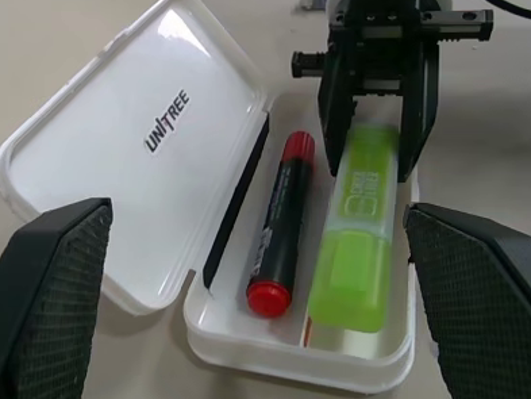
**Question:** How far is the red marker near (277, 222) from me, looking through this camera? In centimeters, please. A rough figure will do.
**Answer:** Roughly 25 cm from the viewpoint.

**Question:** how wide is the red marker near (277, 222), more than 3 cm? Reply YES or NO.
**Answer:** NO

